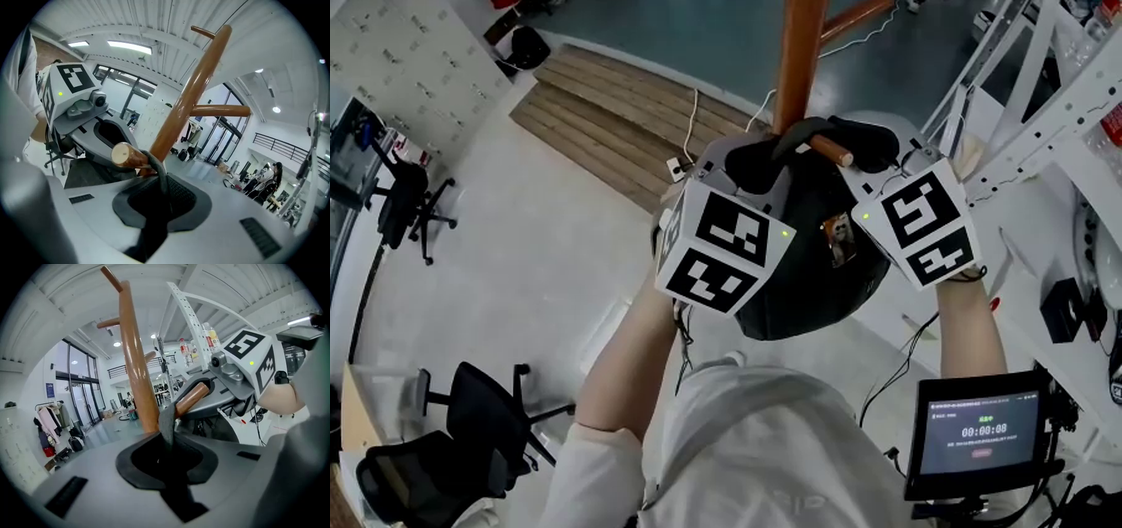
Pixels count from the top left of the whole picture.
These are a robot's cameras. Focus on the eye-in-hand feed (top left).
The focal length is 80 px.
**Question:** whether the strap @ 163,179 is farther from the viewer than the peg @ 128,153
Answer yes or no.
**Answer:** yes

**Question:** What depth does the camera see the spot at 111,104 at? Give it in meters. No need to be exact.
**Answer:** 2.98 m

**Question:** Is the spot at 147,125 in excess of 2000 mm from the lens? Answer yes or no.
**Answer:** yes

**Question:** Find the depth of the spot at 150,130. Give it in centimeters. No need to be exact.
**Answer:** 267 cm

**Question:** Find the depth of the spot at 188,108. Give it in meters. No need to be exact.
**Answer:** 0.10 m

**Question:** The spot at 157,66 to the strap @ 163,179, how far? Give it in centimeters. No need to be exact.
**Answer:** 315 cm

